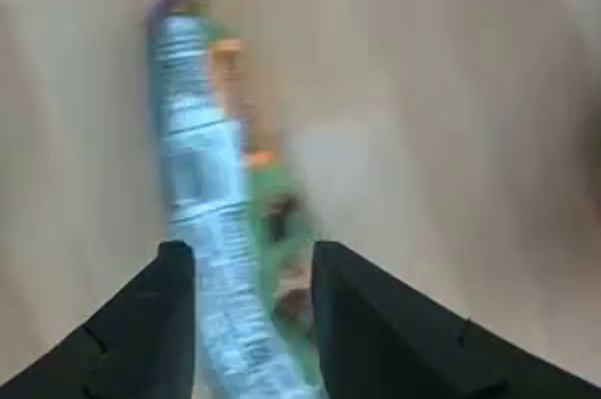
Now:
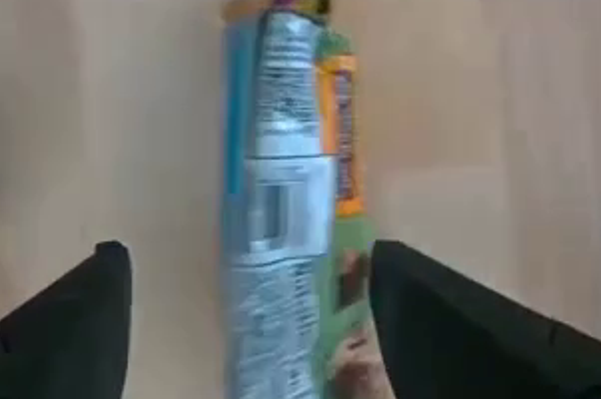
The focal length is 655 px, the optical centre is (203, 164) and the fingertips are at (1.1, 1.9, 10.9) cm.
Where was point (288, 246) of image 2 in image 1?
[211, 199]
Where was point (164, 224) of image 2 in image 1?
[126, 208]
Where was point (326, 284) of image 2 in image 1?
[254, 225]
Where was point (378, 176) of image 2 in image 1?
[289, 131]
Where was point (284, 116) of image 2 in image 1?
[183, 96]
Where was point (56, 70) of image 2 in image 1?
[19, 101]
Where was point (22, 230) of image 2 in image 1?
[21, 237]
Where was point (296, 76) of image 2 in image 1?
[187, 63]
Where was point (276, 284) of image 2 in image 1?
[209, 231]
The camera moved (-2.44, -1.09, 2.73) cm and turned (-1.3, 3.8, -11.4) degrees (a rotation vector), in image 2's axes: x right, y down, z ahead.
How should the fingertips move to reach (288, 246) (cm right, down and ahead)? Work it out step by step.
In image 1: (211, 199)
Lens distortion: small
Corrected for the turn = (211, 199) rotated by (1.3, -3.8, 11.4) degrees = (162, 181)
Disparity in x = 162 - 288 = -126 px
Pixels from centre = 162 - 203 = -41 px
Depth = (focal length * move right - pixels from centre * move ahead) / disparity = (655 * (-2.44) - (-41) * 2.73) / (-126) = (-1598.2 - (-111.93)) / (-126) = -1486.27 / (-126) = 11.8 cm
Right of the camera = (x - centre x) * depth / focal length = (288 - 203) * 11.8 / 655 = 1.5 cm
Down from the camera = (y - centre y) * depth / focal length = (246 - 164) * 11.8 / 655 = 1.5 cm
From the fingertips = (right, down, depth) - fingertips = (1.5, 1.5, 11.8) - (1.1, 1.9, 10.9) = (0.4, -0.4, 0.9) cm
Between the fingers? maybe
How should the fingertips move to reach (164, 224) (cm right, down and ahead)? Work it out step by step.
In image 1: (126, 208)
Lens distortion: small
Corrected for the turn = (126, 208) rotated by (1.3, -3.8, 11.4) degrees = (76, 173)
Disparity in x = 76 - 164 = -88 px
Pixels from centre = 76 - 203 = -127 px
Depth = (focal length * move right - pixels from centre * move ahead) / disparity = (655 * (-2.44) - (-127) * 2.73) / (-88) = (-1598.2 - (-346.71)) / (-88) = -1251.49 / (-88) = 14.2 cm
Right of the camera = (x - centre x) * depth / focal length = (164 - 203) * 14.2 / 655 = -0.8 cm
Down from the camera = (y - centre y) * depth / focal length = (224 - 164) * 14.2 / 655 = 1.3 cm
From the fingertips = (right, down, depth) - fingertips = (-0.8, 1.3, 14.2) - (1.1, 1.9, 10.9) = (-1.9, -0.6, 3.3) cm
Between the fingers? no
